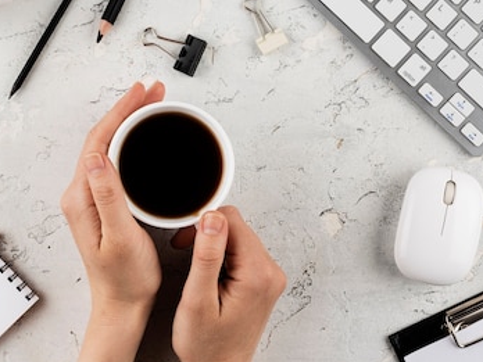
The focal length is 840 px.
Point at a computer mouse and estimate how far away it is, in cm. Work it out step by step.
Location: (439, 226)
Endpoints: (428, 282), (450, 168)
Size in the image = √((450 - 428)² + (282 - 168)²) = 116 px
Actual size ≈ 7.7 cm
Depth = focal length · actual size / size in the image = 840 · 7.7 / 116 = 55.8 cm
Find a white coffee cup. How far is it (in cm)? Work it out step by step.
Location: (172, 164)
Endpoints: (149, 104), (196, 222)
Size in the image = √((196 - 149)² + (222 - 104)²) = 127 px
Actual size ≈ 7.9 cm
Depth = focal length · actual size / size in the image = 840 · 7.9 / 127 = 52.3 cm
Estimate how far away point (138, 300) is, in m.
0.55
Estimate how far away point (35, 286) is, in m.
0.59
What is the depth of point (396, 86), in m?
0.58
